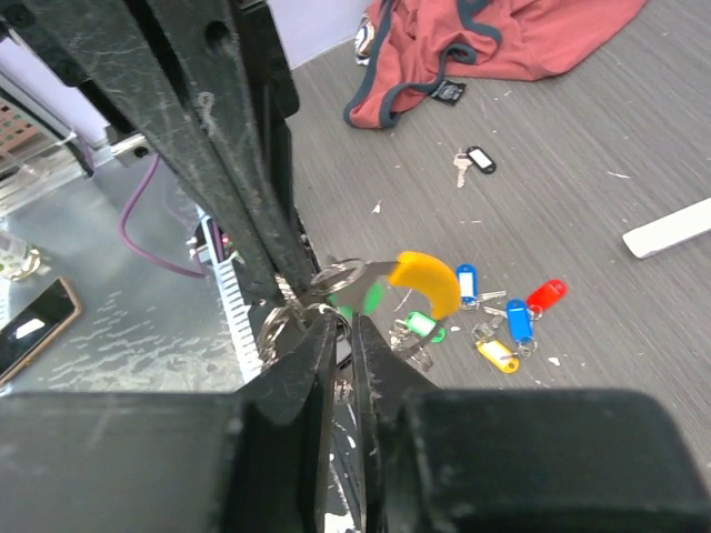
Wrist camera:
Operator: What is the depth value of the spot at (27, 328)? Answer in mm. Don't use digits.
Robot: Six hundred thirty millimetres
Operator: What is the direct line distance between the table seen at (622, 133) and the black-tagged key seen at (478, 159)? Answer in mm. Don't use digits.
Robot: One hundred seventy-four millimetres
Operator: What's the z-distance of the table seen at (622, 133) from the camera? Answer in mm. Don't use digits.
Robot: Five hundred thirty millimetres
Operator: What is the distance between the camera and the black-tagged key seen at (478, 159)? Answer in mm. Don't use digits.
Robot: Five hundred sixty-two millimetres
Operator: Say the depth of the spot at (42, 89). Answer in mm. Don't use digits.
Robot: Six hundred fifty-six millimetres
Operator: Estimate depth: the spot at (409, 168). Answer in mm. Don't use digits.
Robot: Five hundred eighty-nine millimetres
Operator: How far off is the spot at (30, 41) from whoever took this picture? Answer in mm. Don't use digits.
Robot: One hundred twenty-two millimetres
